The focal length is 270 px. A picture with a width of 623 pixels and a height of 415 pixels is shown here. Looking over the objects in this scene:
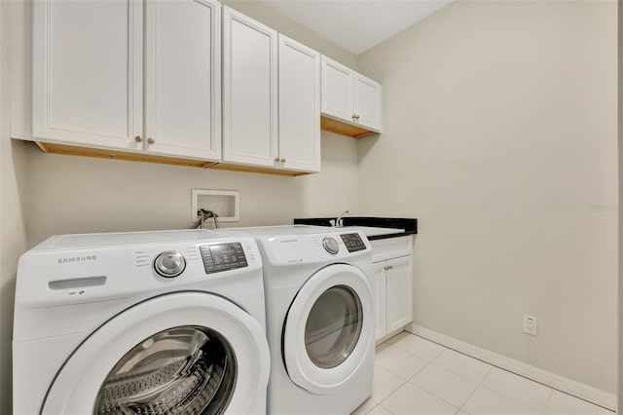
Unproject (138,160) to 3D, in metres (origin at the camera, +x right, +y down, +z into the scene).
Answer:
(-0.98, -0.27, 1.55)

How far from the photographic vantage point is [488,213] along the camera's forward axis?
73.0 inches

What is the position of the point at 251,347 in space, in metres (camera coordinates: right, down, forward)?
(-0.21, 0.49, 0.97)

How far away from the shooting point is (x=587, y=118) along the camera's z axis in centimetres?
148

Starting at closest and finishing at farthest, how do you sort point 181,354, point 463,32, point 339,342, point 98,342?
point 98,342
point 181,354
point 339,342
point 463,32

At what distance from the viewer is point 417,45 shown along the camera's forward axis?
2258mm

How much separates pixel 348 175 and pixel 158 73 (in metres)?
1.77

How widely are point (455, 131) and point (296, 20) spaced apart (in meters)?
1.55

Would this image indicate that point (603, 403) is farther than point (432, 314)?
No

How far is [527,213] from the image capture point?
5.56 feet

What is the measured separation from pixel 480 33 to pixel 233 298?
2.31 m

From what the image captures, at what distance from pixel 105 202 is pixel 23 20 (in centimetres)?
81

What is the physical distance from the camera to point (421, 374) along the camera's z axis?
1710mm

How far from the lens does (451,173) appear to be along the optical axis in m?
2.04

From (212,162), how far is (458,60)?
190 cm

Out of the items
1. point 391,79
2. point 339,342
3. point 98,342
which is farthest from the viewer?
point 391,79

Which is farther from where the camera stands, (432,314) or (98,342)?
(432,314)

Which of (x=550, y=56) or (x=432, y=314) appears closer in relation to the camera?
(x=550, y=56)

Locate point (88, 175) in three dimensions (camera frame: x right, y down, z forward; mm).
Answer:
(-1170, -166, 1428)

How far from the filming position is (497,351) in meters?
1.81

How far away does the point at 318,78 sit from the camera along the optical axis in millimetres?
1990

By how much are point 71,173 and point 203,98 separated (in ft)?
2.52

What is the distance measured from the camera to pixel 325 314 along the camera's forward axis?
133cm
